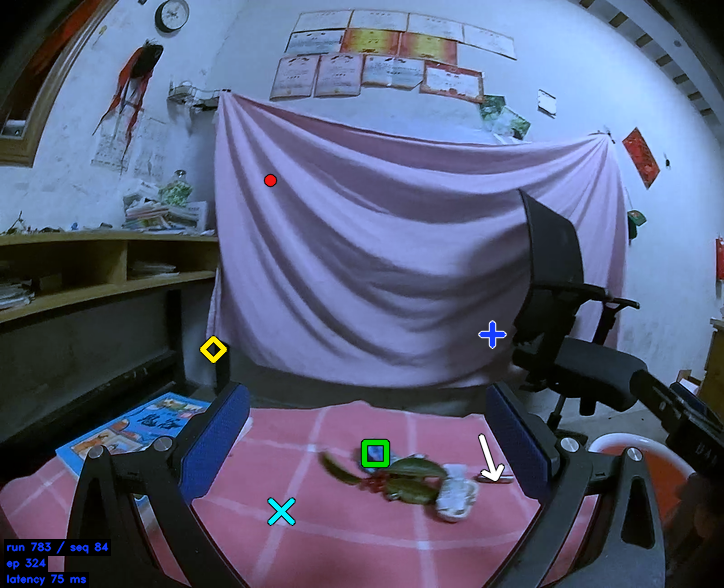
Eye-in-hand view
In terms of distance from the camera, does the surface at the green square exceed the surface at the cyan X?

Yep

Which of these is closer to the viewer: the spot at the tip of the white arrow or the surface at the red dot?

The spot at the tip of the white arrow

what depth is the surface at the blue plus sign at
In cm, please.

96.9 cm

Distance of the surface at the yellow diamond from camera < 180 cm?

Yep

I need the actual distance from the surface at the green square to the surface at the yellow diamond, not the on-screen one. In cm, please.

112.2 cm

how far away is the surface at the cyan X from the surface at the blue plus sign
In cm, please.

97.9 cm

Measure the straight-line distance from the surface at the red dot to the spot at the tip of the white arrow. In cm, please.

105.2 cm

